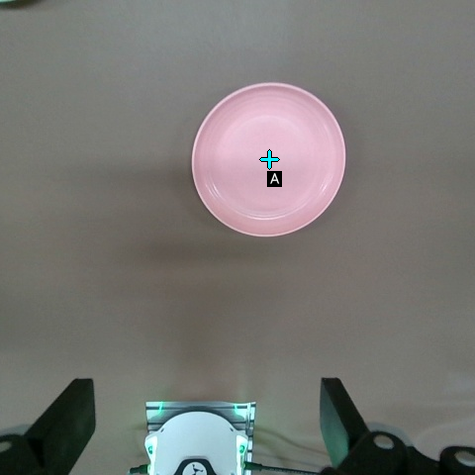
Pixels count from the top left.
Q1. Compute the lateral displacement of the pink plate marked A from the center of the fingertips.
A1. 59 millimetres to the right

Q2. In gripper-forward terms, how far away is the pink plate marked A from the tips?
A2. 360 millimetres

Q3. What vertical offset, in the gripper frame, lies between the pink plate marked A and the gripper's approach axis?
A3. 140 millimetres up

